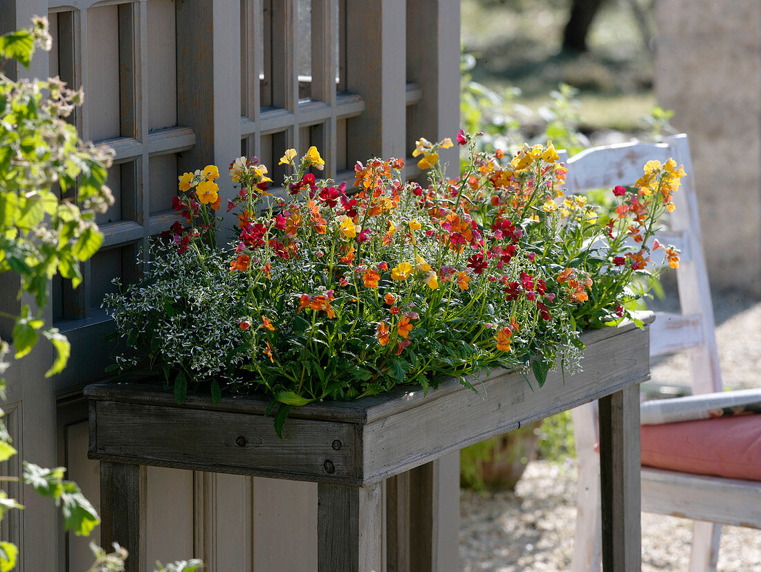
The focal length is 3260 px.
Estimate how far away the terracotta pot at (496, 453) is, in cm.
785.8
